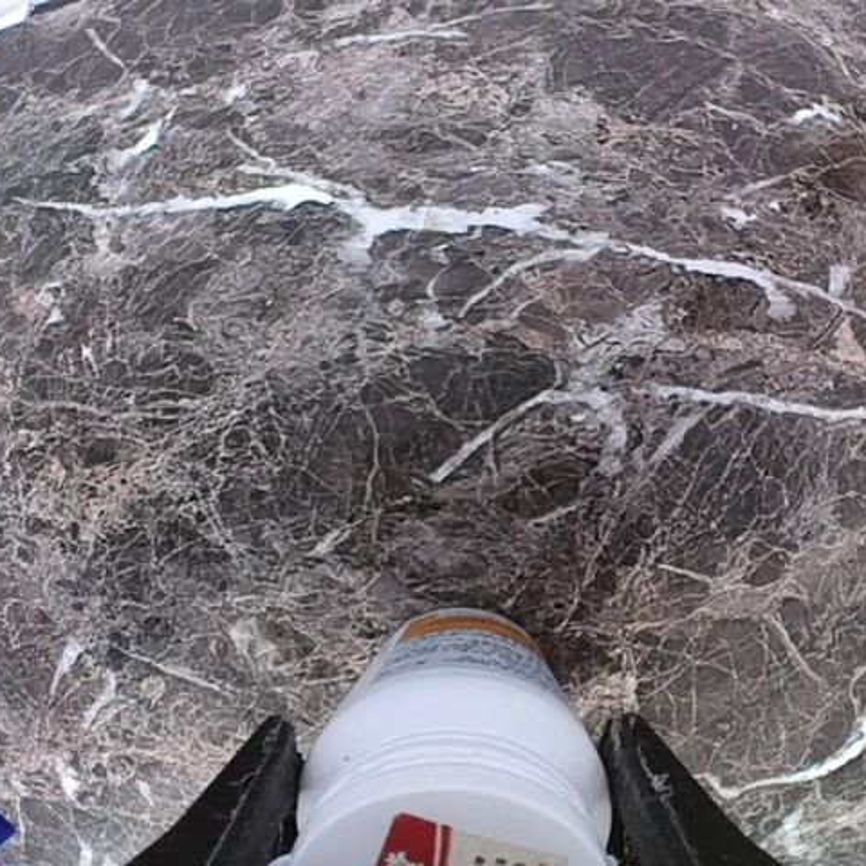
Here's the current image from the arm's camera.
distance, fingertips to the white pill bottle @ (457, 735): 12 millimetres
